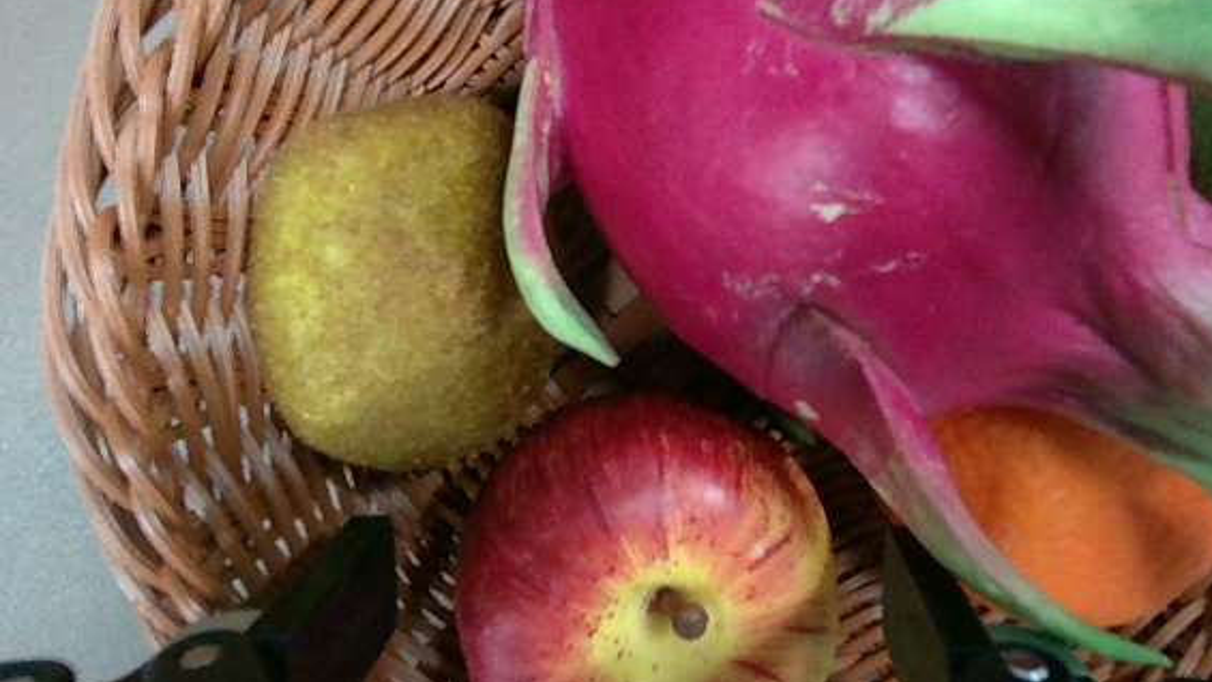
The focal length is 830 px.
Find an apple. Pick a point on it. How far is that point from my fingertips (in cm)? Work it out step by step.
Where the fingertips would meet: at (641, 572), depth ≈ 16.4 cm
Apple: at (644, 582), depth ≈ 13.8 cm
Forward = object depth − fingertip depth = 13.8 − 16.4 = -2.6 cm
Right of the fingertips ≈ 0.2 cm
Down from the fingertips ≈ -0.8 cm
Straight-line distance = √(forward² + right² + down²) = √((-2.6)² + 0.2² + (-0.8)²) = 2.7 cm
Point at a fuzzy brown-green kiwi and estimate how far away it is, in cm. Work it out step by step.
Location: (393, 282)
Opposite edges: (357, 110), (429, 467)
Size in pixels = √((429 − 357)² + (467 − 110)²) = 364 px
True size ≈ 6.4 cm
Depth = focal length × true size / size in pixels = 830 × 6.4 / 364 = 14.6 cm
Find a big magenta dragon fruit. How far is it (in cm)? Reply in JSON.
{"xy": [859, 121], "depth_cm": 9.9}
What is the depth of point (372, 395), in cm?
13.7
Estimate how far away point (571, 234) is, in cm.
18.3
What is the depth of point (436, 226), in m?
0.14
